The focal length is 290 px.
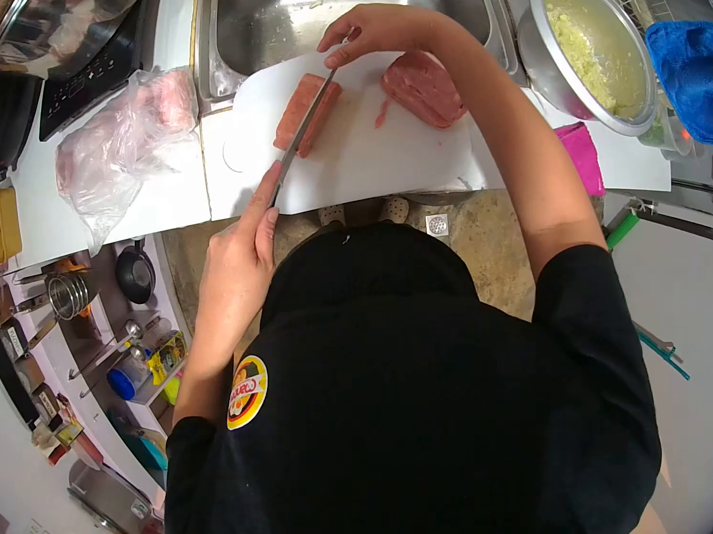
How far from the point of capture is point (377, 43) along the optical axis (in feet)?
0.69

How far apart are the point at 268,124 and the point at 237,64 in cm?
19.5

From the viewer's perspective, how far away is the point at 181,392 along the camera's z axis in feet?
0.89

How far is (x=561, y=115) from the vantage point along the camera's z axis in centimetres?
30.4

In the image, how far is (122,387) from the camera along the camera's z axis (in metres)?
0.90

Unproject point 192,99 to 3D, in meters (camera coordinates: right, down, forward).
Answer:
(-0.207, -0.210, 0.284)

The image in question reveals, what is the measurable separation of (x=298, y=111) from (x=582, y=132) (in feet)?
1.31

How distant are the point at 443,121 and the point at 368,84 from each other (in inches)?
3.97

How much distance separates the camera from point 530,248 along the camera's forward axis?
0.24 metres

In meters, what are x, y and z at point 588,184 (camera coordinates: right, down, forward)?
(0.353, -0.122, 0.329)

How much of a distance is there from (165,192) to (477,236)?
122.2 cm

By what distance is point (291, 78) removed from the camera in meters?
0.30

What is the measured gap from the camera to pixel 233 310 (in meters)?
0.24

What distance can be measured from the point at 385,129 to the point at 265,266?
0.21m

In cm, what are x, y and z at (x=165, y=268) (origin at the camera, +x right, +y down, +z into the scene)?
(-94.0, 1.5, 122.7)

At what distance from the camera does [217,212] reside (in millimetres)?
358

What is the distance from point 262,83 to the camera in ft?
0.99
